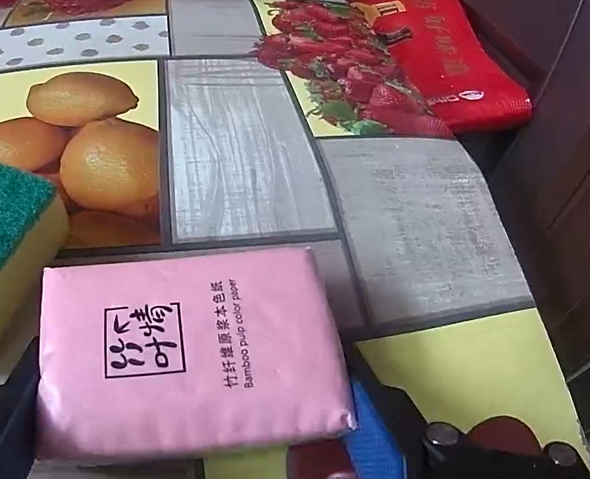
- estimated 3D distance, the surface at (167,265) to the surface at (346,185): 8 cm.
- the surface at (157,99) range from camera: 19 cm.
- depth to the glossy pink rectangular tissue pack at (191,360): 9 cm.
